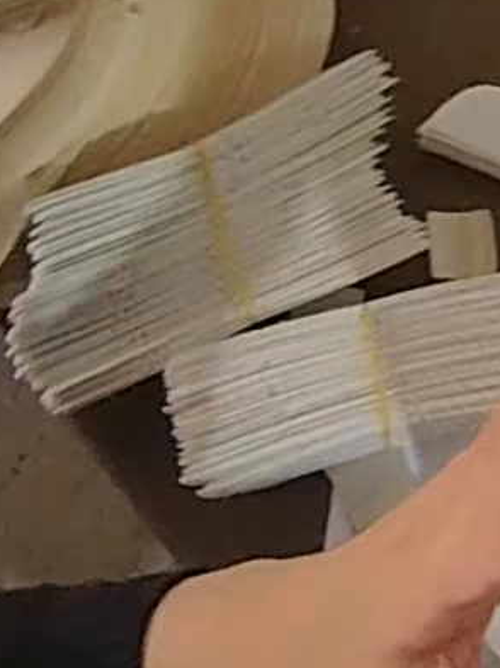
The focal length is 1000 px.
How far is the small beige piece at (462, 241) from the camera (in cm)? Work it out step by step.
Opposite edges: (461, 211), (461, 280)
True size ≈ 3.4 cm
Apparent size = 280 − 211 = 69 px
Distance from the camera = focal length × true size ÷ apparent size = 1000 × 3.4 ÷ 69 = 49.3 cm
